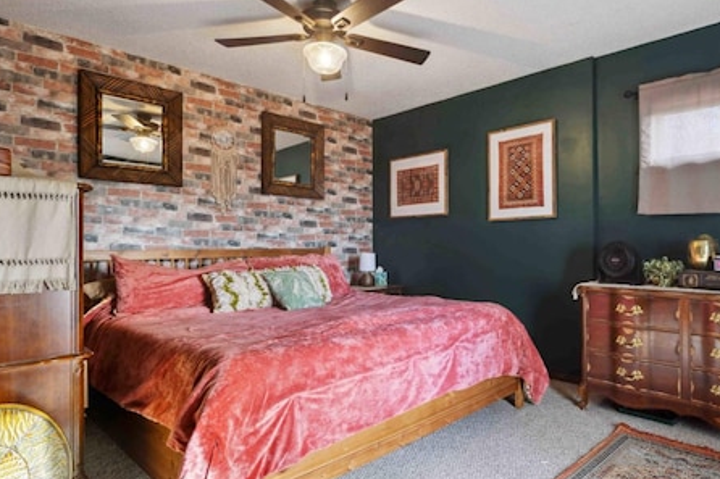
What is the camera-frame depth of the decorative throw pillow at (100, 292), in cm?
321.5
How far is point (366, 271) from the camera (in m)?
5.191
